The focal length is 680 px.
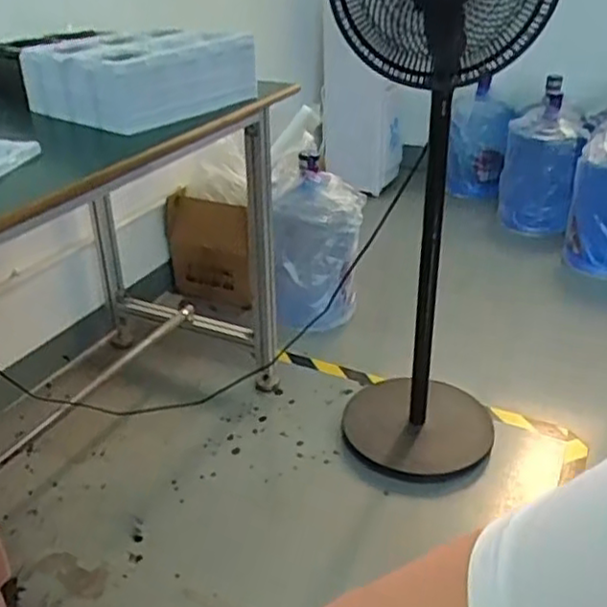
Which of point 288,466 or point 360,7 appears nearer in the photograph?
point 360,7

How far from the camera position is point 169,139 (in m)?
1.17

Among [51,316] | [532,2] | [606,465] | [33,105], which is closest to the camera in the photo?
[606,465]

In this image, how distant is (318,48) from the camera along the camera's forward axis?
8.819 ft

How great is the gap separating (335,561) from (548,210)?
4.946 ft

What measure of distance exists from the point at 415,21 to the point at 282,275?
3.158 ft

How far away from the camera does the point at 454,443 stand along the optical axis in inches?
56.94

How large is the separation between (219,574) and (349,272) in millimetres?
881

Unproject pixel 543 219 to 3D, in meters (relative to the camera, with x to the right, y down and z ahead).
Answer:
(0.814, -0.287, 2.331)

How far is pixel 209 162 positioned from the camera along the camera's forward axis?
1935 millimetres

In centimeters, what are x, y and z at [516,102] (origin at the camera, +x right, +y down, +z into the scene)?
(77.9, -73.7, 251.2)

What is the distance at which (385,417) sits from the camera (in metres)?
1.51

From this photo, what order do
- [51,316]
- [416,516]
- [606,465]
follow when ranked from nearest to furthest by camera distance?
[606,465] < [416,516] < [51,316]

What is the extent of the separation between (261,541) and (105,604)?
0.30m

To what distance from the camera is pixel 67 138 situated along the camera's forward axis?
1179mm

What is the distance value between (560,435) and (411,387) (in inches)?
14.20

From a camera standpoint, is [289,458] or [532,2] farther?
[289,458]

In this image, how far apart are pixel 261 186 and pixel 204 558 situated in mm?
773

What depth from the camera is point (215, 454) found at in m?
1.53

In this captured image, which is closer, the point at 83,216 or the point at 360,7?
the point at 360,7

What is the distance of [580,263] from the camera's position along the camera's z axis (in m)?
2.18

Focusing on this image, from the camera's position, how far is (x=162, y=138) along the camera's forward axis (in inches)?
46.44

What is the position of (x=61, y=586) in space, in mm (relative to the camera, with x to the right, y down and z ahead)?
(-437, 511, 1226)
